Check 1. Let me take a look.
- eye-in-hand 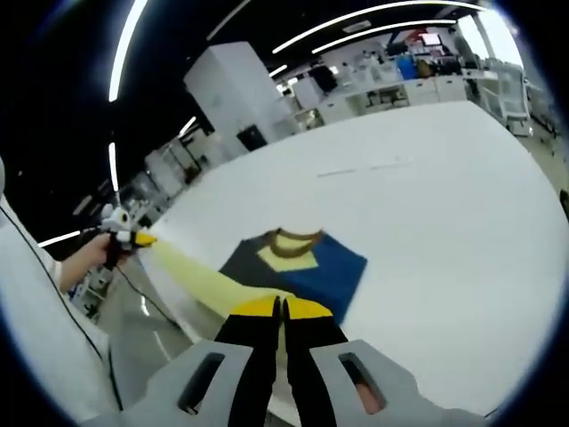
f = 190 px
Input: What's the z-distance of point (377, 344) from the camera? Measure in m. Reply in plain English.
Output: Roughly 0.169 m from the viewpoint.
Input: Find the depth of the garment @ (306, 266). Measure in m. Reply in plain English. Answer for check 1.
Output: That's 0.324 m.
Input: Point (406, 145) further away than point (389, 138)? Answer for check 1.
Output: no
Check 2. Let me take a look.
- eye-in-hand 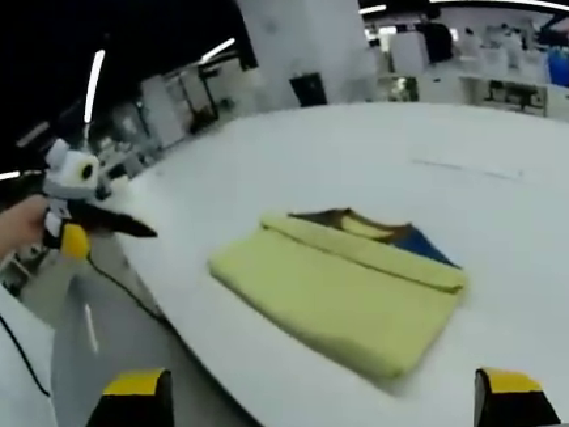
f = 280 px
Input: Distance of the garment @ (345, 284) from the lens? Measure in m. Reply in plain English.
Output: It's roughly 0.332 m from the lens.
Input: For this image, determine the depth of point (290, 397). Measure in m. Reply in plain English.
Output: Around 0.230 m.
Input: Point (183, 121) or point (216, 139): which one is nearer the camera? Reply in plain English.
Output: point (216, 139)
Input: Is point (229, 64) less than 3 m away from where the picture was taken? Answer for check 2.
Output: no
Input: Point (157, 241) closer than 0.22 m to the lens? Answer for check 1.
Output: no
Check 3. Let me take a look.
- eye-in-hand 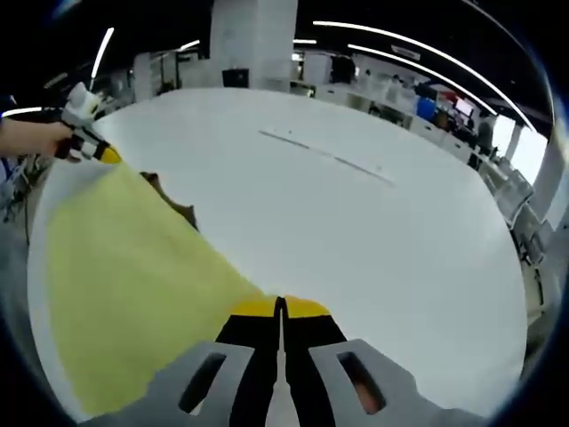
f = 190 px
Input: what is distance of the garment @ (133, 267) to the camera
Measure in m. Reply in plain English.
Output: Its depth is about 0.127 m.
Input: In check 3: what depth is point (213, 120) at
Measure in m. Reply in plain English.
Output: The depth is 0.450 m.
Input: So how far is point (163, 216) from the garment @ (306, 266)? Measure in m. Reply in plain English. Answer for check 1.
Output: approx 1.710 m
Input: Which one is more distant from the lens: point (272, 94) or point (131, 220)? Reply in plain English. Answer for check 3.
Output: Point (272, 94) is more distant.
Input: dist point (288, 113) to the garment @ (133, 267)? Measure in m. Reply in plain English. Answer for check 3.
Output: Roughly 0.562 m in a straight line.
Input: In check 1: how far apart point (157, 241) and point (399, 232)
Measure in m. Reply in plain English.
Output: It's about 0.478 m.
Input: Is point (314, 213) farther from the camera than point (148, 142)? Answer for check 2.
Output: no
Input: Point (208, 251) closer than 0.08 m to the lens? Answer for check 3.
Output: no
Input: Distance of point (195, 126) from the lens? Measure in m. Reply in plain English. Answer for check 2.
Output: I'd say 6.413 m.
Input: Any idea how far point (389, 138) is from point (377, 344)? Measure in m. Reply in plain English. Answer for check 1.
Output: Somewhere around 0.628 m.
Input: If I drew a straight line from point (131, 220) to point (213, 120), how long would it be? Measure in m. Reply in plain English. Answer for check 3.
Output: Best guess: 0.388 m.
